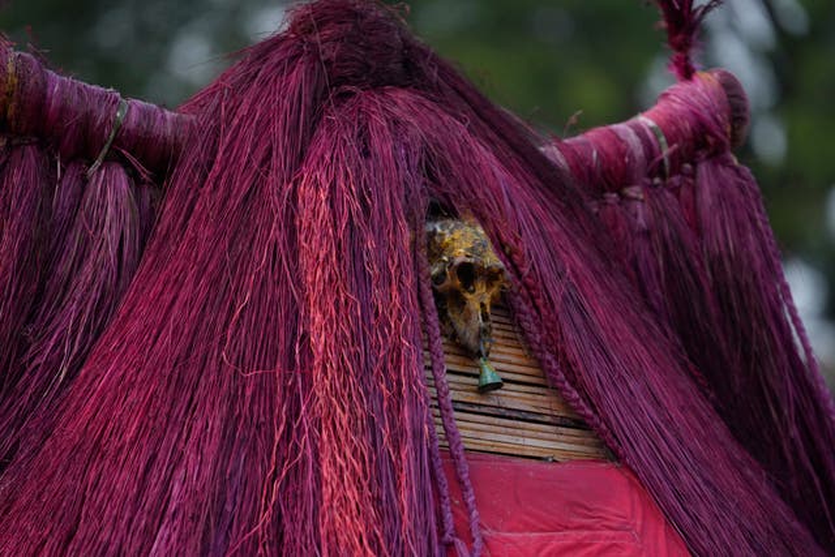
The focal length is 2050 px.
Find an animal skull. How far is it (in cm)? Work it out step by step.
Position in the image: (465, 281)
Edge pixels: (453, 219), (479, 358)
Size in the image = sqrt((479 - 453)**2 + (358 - 219)**2) = 141 px
True size ~ 15.0 cm
Distance from the camera = focal length * true size / size in the image = 2050 * 15.0 / 141 = 218.1 cm
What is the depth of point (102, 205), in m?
2.265
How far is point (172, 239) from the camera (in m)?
2.233
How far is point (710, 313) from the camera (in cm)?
258.3
